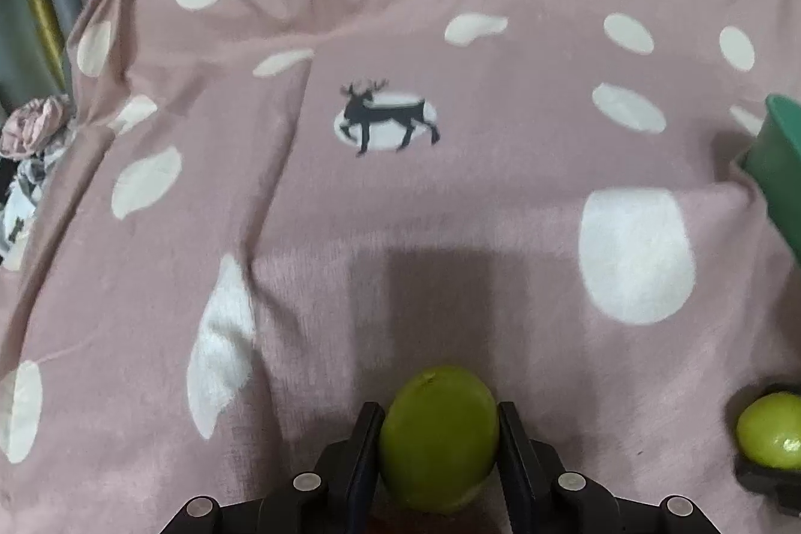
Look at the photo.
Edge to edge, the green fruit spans 3.4 centimeters.
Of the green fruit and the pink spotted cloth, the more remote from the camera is the pink spotted cloth.
